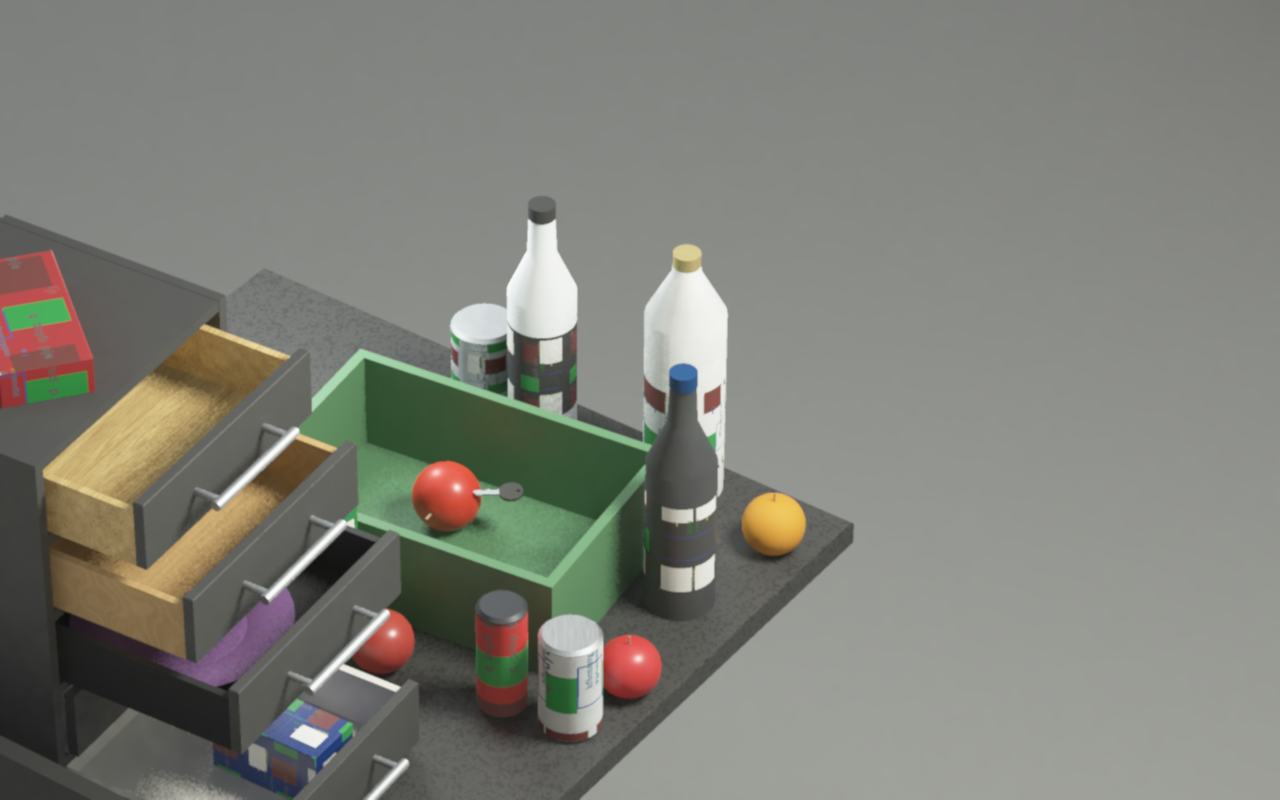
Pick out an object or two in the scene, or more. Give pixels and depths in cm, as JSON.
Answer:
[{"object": "can", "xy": [570, 678], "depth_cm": 518.8}]

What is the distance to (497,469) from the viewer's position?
218.92 inches

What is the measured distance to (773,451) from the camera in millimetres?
7007

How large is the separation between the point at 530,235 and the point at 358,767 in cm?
68.4

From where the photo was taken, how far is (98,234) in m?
7.40

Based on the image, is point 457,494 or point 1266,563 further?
point 1266,563

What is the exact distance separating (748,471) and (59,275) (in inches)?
82.97

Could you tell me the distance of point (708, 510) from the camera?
5327 millimetres

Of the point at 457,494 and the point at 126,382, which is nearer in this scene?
the point at 126,382

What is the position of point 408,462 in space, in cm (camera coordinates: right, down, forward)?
(-25.4, 6.8, 560.8)

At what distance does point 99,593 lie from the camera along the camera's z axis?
4.91 meters

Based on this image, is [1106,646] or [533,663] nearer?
[533,663]

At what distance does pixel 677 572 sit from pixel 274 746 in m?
0.50

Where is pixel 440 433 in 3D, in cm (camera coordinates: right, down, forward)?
(-21.7, 3.6, 557.2)

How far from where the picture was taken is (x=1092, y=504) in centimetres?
692.1

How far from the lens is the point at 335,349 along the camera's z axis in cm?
577.6

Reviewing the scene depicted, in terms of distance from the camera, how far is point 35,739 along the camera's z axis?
16.567ft

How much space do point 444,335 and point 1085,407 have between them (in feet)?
2.97
